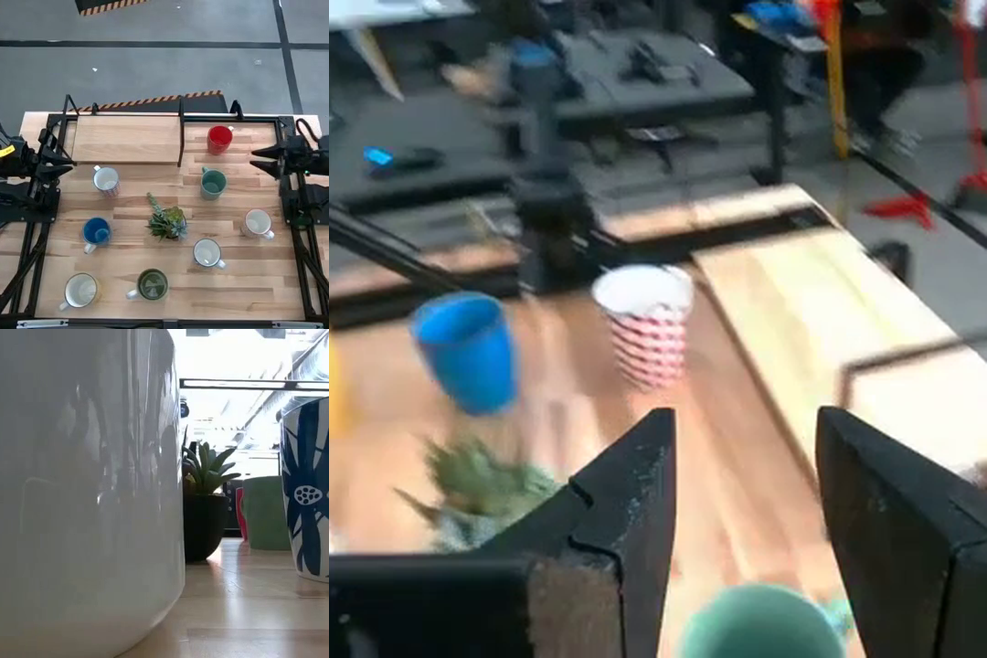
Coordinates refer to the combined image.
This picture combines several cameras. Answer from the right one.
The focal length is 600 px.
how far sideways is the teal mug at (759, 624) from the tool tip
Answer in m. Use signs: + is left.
-0.026
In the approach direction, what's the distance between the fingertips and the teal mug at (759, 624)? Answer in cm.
16.9
